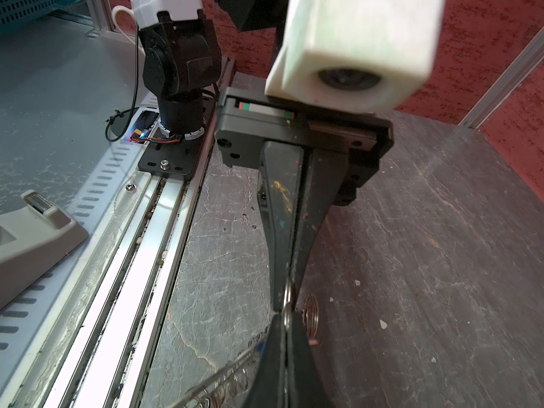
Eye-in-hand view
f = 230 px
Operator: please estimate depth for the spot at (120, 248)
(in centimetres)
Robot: 25.4
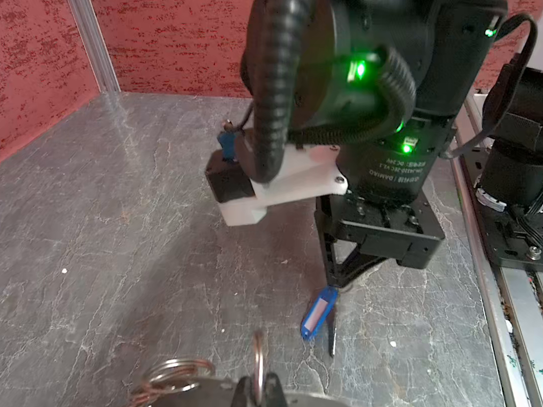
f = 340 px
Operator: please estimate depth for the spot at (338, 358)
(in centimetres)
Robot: 28.3
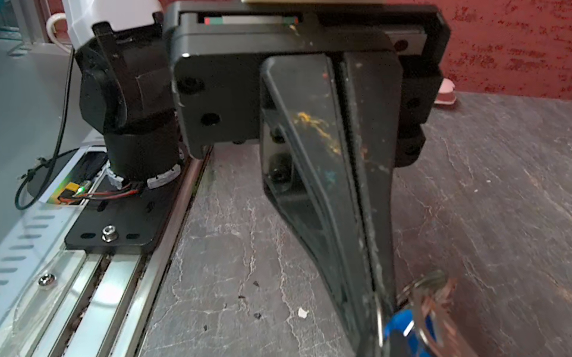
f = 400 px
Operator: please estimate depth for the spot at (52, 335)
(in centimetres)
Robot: 33.5
